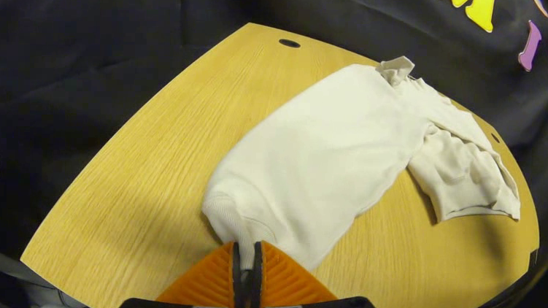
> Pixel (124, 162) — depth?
About 6.6 inches.
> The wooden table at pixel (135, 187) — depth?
About 6.1 inches.
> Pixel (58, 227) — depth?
About 4.3 inches.
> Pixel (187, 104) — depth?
About 9.2 inches.
